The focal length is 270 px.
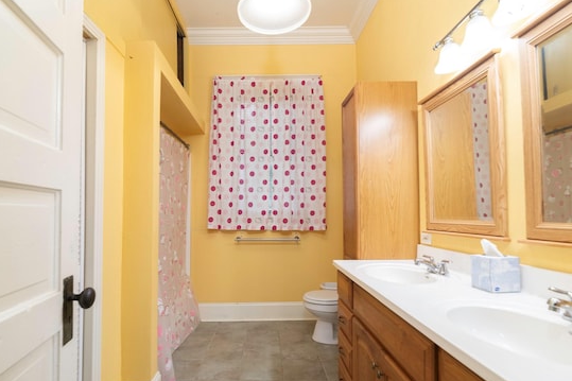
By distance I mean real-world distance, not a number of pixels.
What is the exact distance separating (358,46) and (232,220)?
218 cm

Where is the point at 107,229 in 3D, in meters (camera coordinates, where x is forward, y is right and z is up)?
(1.26, -0.90, -0.20)

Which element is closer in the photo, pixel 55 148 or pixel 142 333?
pixel 55 148

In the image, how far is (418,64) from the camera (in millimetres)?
1787

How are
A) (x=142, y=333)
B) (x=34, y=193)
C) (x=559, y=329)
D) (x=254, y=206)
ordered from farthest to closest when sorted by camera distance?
(x=254, y=206)
(x=142, y=333)
(x=559, y=329)
(x=34, y=193)

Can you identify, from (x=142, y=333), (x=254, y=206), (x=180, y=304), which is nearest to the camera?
(x=142, y=333)

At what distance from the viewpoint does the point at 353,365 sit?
1297 millimetres

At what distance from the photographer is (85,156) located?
117cm

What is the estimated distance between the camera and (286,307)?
2.65 meters

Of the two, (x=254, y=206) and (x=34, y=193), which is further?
(x=254, y=206)

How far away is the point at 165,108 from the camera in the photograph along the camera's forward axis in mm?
2087

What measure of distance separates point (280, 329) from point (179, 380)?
3.35 feet

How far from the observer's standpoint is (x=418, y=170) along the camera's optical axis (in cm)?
181

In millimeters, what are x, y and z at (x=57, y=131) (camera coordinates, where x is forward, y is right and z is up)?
(619, -562, 145)

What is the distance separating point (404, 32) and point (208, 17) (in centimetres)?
180

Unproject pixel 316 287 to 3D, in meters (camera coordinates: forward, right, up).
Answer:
(2.70, 0.30, -0.99)

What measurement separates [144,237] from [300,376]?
4.50ft

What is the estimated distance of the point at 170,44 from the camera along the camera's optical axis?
2.27 metres

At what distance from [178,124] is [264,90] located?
3.05 ft

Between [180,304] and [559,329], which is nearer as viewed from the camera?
[559,329]

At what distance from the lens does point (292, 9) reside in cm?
153

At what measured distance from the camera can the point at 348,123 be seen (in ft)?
6.74

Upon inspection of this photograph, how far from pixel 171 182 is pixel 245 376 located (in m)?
1.52
